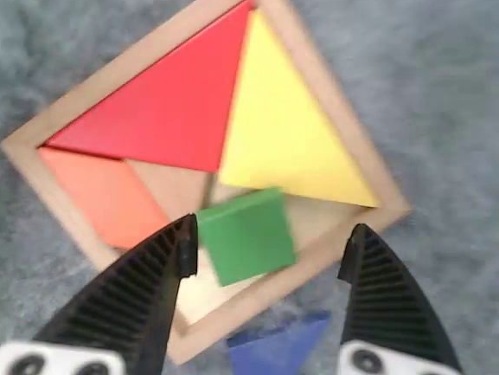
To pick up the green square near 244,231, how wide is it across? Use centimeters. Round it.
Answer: Around 4 cm, I'd say.
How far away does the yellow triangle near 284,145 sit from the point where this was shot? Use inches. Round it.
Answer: It's 6 in away.
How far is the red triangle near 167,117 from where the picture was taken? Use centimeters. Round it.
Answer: I'd say 16 cm.
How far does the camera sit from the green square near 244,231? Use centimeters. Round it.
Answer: 16 cm.
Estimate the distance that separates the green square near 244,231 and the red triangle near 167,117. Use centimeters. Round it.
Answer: Roughly 6 cm in a straight line.
